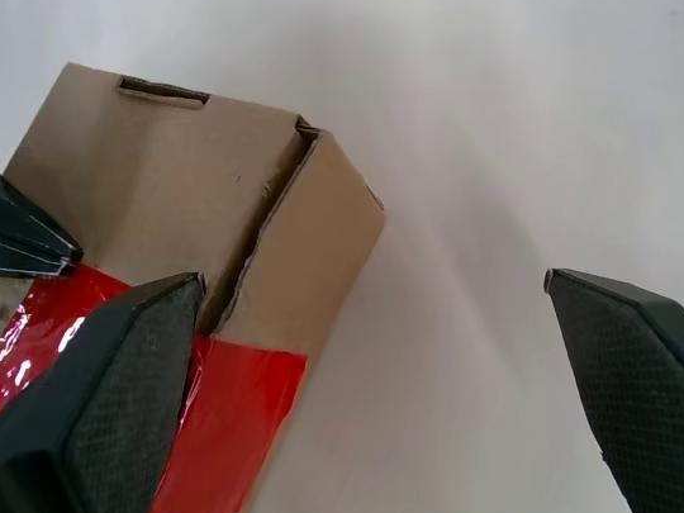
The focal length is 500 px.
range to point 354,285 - 15.0 centimeters.
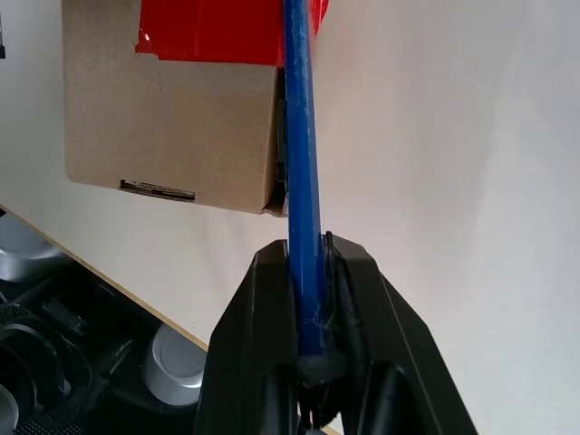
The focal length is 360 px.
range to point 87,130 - 13.7 centimeters.
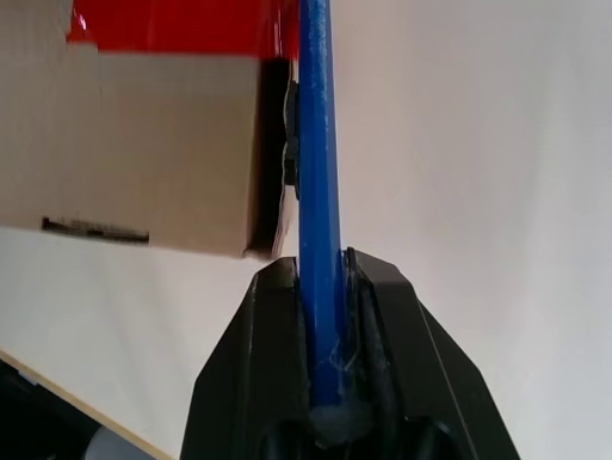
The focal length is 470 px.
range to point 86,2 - 11.9 centimeters.
